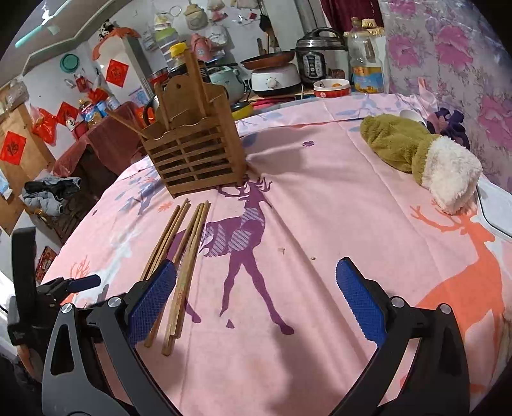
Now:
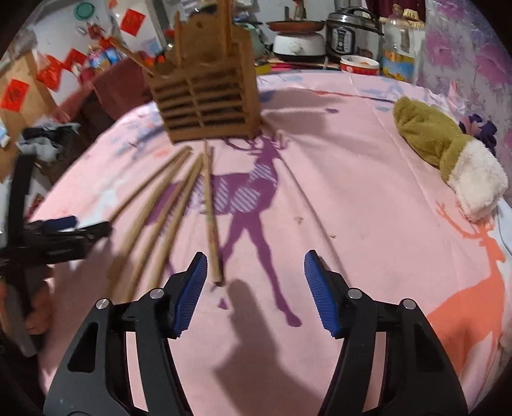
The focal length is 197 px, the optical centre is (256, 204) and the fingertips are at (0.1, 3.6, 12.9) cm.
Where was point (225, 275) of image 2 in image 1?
[230, 302]
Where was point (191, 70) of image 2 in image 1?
[178, 132]
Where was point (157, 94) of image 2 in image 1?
[153, 155]
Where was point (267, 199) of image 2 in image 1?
[257, 237]
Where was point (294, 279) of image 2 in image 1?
[285, 298]
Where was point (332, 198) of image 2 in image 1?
[312, 225]
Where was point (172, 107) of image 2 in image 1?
[168, 164]
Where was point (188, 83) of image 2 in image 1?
[178, 143]
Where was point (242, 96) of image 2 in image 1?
[225, 149]
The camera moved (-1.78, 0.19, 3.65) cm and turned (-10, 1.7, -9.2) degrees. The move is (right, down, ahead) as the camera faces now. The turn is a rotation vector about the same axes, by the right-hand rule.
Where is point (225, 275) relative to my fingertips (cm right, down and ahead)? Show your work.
Match in image 1: (230, 302)
Lens distortion: too large to triangulate
Depth by eye: about 13.7 cm
Right of the camera: about -2.3 cm
Down from the camera: about 5.2 cm
From the fingertips = (right, down, depth) - fingertips = (-2.3, 5.2, 13.7) - (0.1, 3.6, 12.9) = (-2.4, 1.6, 0.8) cm
Between the fingers? maybe
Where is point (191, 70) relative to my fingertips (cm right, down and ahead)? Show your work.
Match in image 1: (178, 132)
Lens distortion: too large to triangulate
Depth by eye: about 19.7 cm
Right of the camera: about -8.3 cm
Down from the camera: about -16.9 cm
From the fingertips = (right, down, depth) - fingertips = (-8.3, -16.9, 19.7) - (0.1, 3.6, 12.9) = (-8.4, -20.5, 6.8) cm
Between the fingers? no
